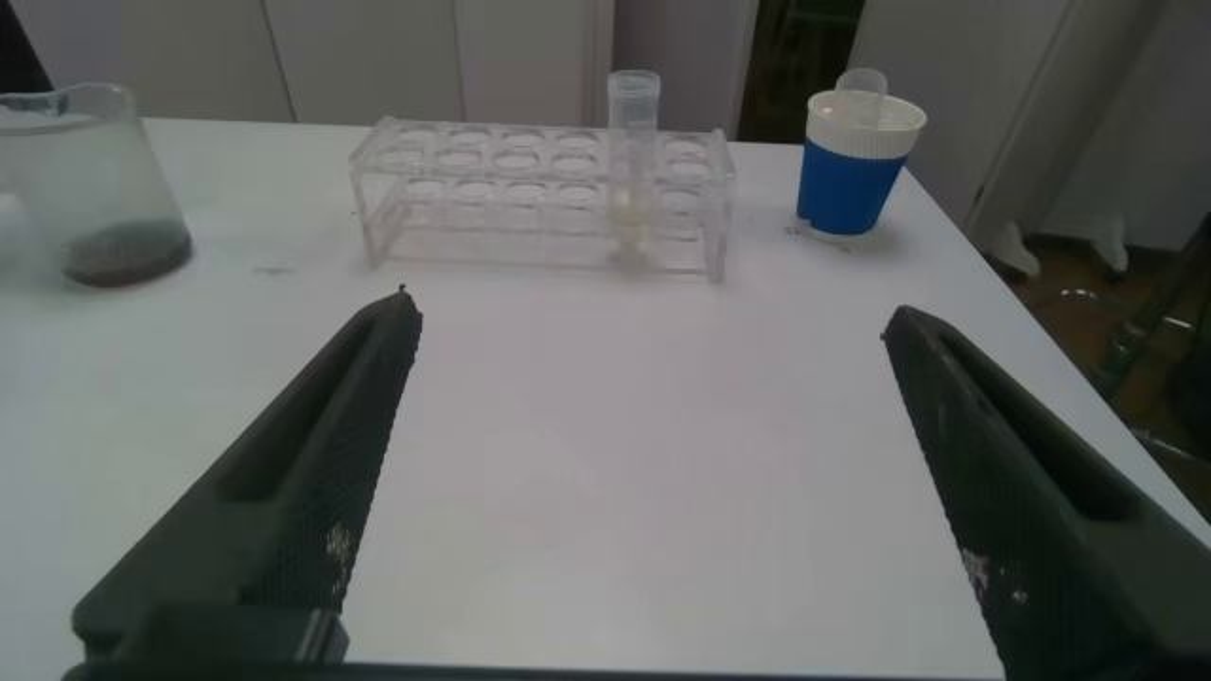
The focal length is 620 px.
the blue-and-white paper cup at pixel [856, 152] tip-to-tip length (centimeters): 10
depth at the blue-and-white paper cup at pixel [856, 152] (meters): 0.41
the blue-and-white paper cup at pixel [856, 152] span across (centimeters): 7
